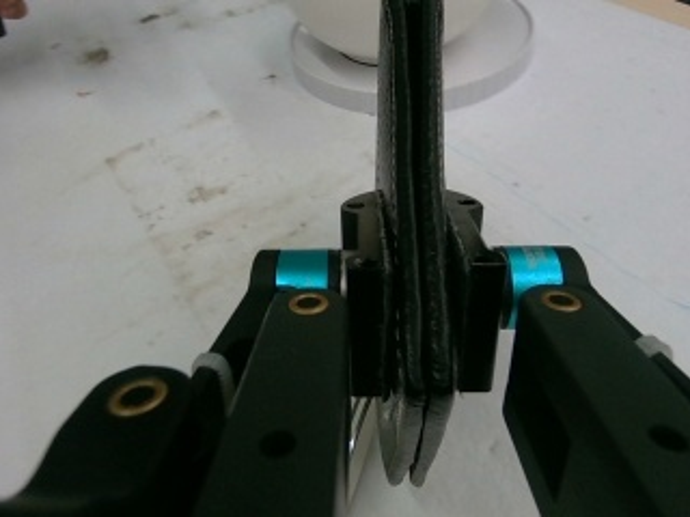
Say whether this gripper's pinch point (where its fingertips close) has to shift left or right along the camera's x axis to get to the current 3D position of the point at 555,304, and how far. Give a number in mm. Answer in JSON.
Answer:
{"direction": "right", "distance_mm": 19}

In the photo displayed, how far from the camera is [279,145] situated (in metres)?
0.278

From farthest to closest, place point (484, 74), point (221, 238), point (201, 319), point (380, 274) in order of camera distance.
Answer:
point (484, 74)
point (221, 238)
point (201, 319)
point (380, 274)

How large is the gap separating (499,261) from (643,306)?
0.137 m

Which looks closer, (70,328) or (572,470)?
(572,470)

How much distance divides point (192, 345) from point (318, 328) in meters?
0.145

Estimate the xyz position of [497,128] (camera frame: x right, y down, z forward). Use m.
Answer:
(0.087, -0.075, 0.263)

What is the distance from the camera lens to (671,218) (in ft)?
0.679

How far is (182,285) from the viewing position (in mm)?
221

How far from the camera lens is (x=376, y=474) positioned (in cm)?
15.7

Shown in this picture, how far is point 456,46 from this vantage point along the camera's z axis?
0.295 m

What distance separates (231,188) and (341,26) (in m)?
0.108

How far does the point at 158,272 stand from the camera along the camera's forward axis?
0.228m

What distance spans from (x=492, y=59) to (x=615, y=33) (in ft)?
0.348

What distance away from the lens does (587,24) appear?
1.062ft

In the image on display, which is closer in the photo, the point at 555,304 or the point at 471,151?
the point at 555,304

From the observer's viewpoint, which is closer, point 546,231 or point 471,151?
point 546,231

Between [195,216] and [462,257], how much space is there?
0.194 meters

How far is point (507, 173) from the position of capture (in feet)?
0.784

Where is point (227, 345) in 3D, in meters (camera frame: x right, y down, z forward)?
(-0.019, 0.014, 0.077)

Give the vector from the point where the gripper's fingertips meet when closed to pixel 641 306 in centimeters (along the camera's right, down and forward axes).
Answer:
(10.4, 1.3, 7.0)

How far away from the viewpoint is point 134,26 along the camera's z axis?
0.411 meters

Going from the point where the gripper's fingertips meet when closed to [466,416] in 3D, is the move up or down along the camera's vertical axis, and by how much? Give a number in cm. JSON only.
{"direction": "down", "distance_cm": 5.0}

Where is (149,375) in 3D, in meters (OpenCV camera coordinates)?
(-0.026, 0.016, 0.063)

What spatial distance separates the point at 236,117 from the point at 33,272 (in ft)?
0.471

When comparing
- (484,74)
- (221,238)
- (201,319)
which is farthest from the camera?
(484,74)

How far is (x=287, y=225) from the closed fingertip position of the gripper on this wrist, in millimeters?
133
